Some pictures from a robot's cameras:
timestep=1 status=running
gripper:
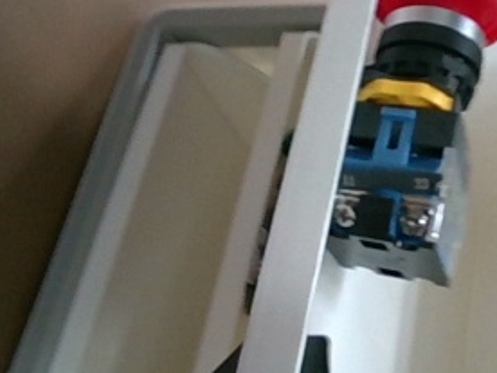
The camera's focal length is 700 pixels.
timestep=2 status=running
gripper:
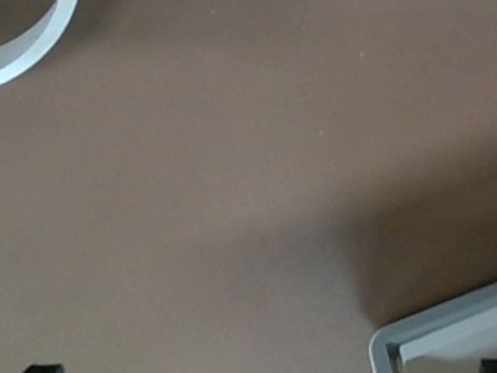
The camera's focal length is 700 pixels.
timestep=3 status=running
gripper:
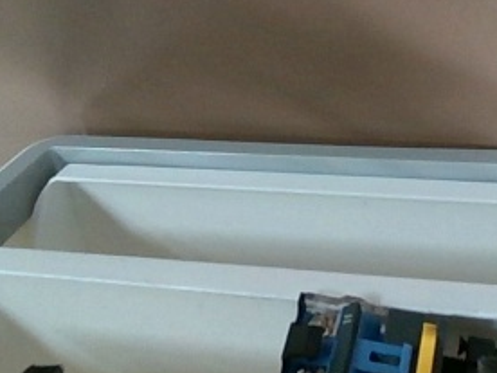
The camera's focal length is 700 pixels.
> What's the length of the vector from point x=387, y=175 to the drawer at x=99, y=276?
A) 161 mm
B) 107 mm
B
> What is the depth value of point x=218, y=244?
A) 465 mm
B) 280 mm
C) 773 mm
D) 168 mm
B
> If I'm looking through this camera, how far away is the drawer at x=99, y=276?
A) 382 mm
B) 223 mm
B
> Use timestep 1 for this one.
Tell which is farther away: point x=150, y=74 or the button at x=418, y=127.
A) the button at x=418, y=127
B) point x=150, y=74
B
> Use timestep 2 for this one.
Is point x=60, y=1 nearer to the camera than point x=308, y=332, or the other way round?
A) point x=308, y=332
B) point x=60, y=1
B
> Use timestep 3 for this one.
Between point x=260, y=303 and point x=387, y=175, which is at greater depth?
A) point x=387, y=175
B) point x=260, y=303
A
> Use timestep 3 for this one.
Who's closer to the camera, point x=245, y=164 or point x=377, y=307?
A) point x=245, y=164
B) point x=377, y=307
B
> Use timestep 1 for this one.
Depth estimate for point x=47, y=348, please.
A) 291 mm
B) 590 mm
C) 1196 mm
A
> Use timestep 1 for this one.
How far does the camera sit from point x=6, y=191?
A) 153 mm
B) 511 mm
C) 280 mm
C
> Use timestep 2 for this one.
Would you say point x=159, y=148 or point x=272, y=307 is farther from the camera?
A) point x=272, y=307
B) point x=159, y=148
A
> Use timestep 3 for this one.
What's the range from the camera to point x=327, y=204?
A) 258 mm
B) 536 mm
A
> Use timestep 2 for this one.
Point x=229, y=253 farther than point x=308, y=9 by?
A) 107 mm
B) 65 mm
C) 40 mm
A
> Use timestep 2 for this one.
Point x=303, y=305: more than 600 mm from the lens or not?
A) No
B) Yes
A
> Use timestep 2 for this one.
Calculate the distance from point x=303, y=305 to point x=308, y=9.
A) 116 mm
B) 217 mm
B
